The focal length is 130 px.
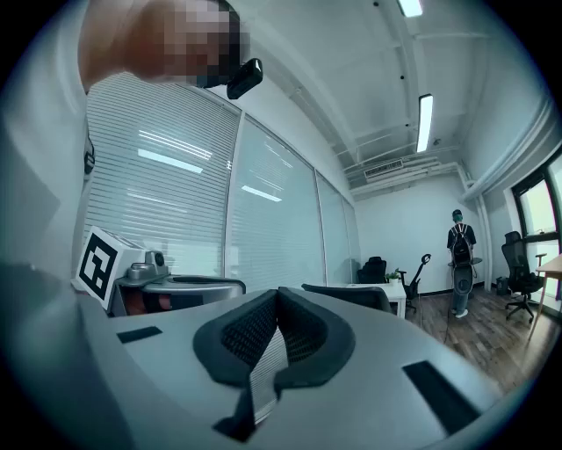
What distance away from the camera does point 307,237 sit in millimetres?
1240

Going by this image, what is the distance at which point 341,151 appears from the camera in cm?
265.5

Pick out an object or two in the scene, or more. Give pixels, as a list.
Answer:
- chair [347,296]
- person [471,235]

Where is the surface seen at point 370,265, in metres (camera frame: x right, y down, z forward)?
(1.933, 0.931, 2.516)

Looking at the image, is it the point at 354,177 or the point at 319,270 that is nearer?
the point at 319,270

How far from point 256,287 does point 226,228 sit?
37.4cm

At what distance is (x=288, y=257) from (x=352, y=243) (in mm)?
2064

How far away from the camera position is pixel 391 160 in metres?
2.481

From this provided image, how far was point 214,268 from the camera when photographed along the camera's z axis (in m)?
0.577

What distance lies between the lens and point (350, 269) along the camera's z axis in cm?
213.9

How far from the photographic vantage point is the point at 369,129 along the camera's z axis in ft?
6.585

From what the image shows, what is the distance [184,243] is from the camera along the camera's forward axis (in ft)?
1.650

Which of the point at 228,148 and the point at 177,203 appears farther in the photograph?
the point at 228,148

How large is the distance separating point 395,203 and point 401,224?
22.23 inches

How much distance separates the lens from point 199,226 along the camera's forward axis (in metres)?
0.564

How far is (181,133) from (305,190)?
3.856 ft

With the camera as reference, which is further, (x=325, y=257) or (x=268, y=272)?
(x=325, y=257)

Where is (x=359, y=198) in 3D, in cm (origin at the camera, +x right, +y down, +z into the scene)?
(220.2, -71.3, 340.5)
